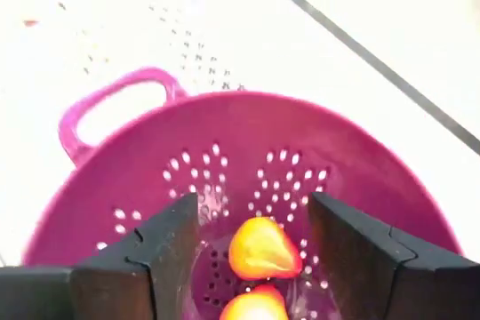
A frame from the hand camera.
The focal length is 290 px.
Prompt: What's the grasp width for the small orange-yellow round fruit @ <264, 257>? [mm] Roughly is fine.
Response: 34

